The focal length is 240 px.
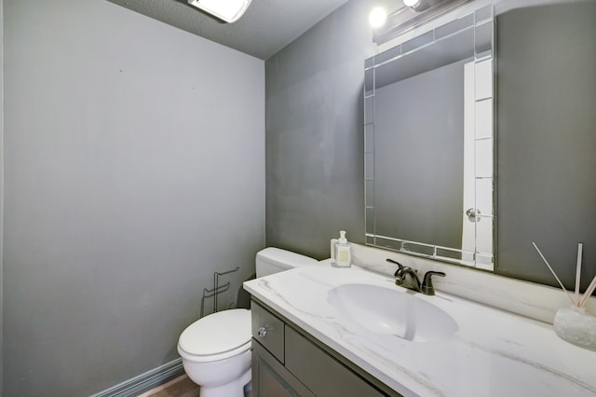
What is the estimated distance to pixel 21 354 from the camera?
1.17 metres

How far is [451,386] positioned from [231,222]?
1584 mm

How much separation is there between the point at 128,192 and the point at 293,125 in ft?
3.70

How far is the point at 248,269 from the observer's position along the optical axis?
1926 millimetres

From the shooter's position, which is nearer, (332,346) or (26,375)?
(332,346)

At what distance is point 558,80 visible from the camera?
73 centimetres

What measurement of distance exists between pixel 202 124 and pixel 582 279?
194 centimetres

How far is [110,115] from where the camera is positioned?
4.44ft

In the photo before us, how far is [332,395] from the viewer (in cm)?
66

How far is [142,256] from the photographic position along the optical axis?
147 cm

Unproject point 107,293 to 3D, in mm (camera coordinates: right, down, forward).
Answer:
(-1089, 540, 1368)

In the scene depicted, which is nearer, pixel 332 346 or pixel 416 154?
pixel 332 346

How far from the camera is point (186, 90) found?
1606mm

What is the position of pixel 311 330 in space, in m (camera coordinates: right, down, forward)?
(0.04, 0.39, 0.71)

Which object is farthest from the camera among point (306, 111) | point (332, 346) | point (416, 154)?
point (306, 111)

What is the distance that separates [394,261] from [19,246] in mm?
1777

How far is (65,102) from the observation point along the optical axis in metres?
1.24

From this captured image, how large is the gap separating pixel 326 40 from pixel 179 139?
112 centimetres

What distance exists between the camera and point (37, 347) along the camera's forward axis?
1.20m

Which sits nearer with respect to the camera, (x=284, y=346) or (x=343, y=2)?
(x=284, y=346)

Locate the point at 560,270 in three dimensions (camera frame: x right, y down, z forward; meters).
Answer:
(0.80, 0.22, 0.73)

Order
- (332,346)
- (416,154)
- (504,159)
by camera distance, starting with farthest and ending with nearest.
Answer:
(416,154) → (504,159) → (332,346)

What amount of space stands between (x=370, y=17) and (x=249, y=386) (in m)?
2.18
